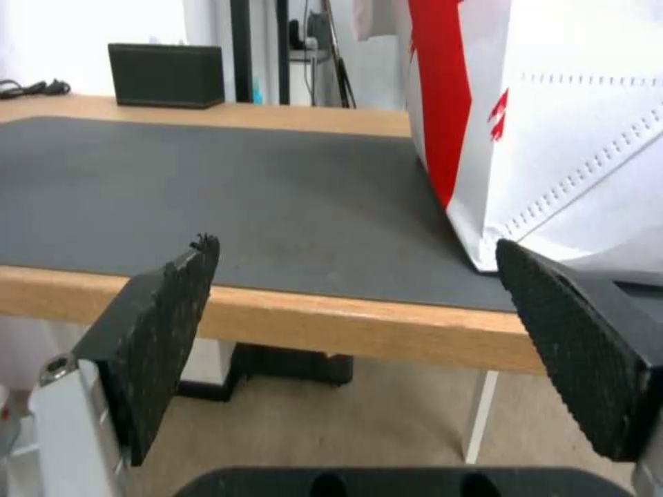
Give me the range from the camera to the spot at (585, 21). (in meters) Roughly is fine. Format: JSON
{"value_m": 0.19}
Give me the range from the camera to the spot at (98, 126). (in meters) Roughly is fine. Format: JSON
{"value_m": 0.57}
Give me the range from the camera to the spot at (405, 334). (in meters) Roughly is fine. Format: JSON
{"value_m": 0.22}
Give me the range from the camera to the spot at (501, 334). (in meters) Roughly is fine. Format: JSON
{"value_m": 0.21}
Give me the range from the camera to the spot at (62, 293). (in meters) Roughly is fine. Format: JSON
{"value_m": 0.24}
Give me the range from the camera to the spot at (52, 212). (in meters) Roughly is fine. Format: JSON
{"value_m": 0.31}
